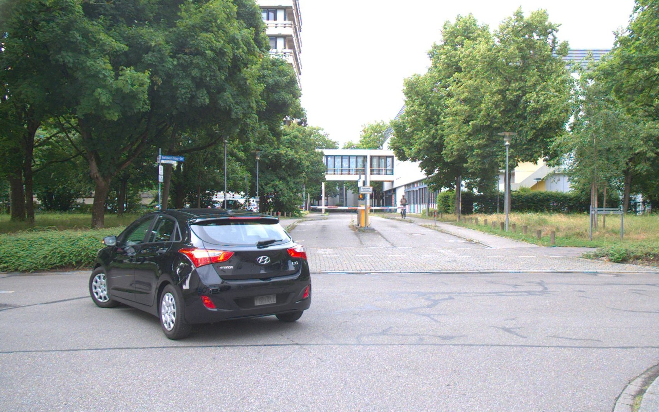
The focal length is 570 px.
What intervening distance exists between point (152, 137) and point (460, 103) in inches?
896

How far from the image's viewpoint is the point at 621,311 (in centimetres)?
853

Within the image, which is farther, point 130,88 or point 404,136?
point 404,136

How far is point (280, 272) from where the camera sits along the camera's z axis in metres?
6.57

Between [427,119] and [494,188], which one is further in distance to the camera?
[494,188]

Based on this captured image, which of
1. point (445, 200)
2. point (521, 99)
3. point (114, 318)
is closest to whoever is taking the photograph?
point (114, 318)

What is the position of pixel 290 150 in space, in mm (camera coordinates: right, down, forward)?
(-3340, -4535, 49436)

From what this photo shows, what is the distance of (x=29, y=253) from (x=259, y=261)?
32.9 ft

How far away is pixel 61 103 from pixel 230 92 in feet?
19.6

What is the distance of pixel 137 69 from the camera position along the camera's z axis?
62.1ft

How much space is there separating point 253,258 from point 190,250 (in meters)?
0.74

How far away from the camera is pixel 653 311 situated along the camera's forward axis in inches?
336

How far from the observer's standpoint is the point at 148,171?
124ft

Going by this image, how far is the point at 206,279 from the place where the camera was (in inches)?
243

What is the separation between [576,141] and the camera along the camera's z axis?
923 inches

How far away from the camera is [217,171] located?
42964 millimetres

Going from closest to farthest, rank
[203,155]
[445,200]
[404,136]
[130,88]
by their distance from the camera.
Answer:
[130,88], [203,155], [404,136], [445,200]

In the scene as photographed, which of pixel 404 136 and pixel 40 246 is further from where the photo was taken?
pixel 404 136

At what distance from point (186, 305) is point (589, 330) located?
16.3ft

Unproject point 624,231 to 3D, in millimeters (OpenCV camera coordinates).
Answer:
(11942, 982, 23080)

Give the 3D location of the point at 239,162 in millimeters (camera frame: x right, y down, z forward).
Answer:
(-7321, -3326, 46739)

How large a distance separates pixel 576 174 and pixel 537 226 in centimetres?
269

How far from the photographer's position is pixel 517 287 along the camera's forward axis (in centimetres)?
1096
